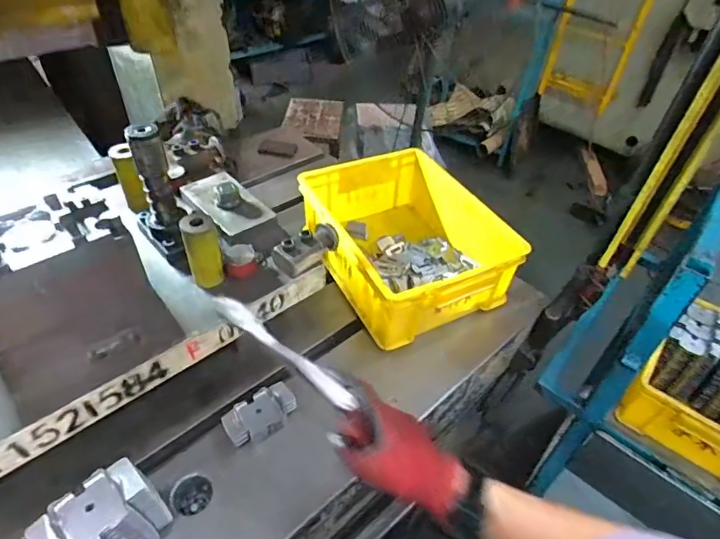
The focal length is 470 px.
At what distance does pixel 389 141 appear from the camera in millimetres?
2372

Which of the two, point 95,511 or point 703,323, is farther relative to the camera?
point 703,323

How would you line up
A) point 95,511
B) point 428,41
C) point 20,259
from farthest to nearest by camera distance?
point 428,41 > point 20,259 > point 95,511

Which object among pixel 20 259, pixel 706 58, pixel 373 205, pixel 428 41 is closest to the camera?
pixel 20 259

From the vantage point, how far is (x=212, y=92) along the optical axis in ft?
3.433

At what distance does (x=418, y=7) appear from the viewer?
1.573 m

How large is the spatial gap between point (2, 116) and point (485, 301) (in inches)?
48.10

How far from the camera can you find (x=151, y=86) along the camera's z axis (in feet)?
3.279

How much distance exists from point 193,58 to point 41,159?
21.69 inches

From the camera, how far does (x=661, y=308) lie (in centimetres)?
75.6

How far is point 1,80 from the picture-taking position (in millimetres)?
1133

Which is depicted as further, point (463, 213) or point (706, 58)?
point (463, 213)

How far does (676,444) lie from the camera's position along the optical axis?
904 mm

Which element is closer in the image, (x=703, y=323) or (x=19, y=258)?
(x=19, y=258)

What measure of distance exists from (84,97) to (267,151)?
83.9 cm

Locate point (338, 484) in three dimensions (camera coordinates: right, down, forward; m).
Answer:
(-0.027, 0.270, 0.584)

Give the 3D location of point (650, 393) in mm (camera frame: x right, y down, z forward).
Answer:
(545, 233, 868)

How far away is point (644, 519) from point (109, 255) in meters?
1.131

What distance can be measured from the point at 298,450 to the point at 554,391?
623 mm

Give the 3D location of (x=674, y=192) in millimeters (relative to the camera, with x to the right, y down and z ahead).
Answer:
(457, -111, 670)

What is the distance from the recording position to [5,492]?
548 millimetres

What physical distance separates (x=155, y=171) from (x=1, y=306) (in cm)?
22.5

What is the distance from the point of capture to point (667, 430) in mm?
901
